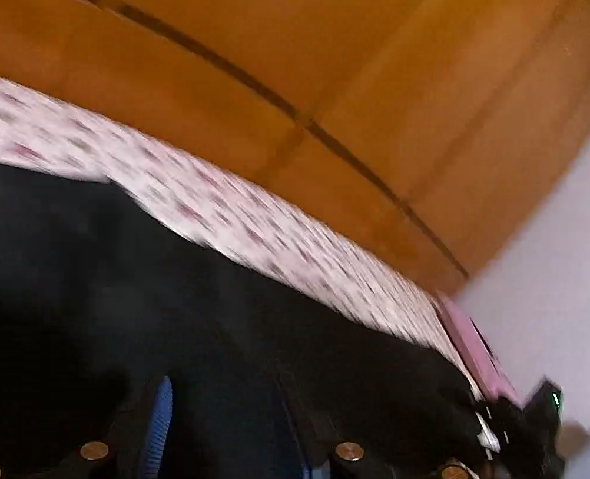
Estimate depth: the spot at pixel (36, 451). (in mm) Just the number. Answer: 96
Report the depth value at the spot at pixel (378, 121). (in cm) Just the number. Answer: 70
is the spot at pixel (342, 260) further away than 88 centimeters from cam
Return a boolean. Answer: false
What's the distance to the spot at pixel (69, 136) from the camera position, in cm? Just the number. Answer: 33
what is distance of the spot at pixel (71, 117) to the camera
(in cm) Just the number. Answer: 37
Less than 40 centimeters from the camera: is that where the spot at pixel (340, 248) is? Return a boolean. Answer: false
